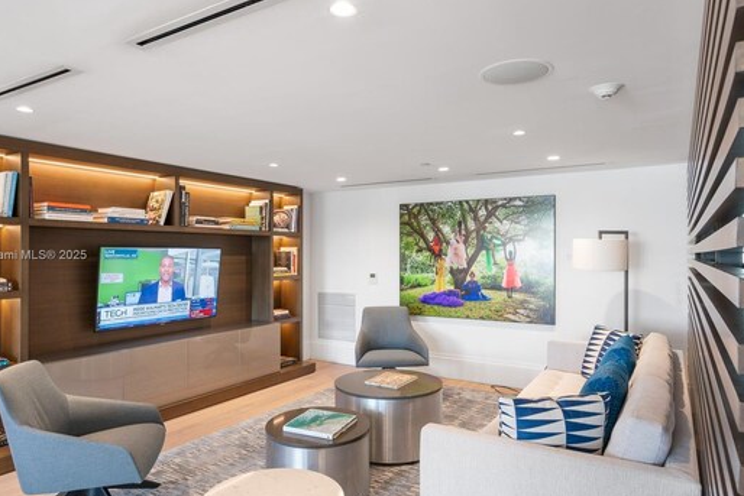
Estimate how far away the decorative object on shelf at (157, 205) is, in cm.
461.7
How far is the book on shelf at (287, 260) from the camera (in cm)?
619.5
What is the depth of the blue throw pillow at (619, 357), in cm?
300.2
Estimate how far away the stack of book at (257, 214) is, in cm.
568.4
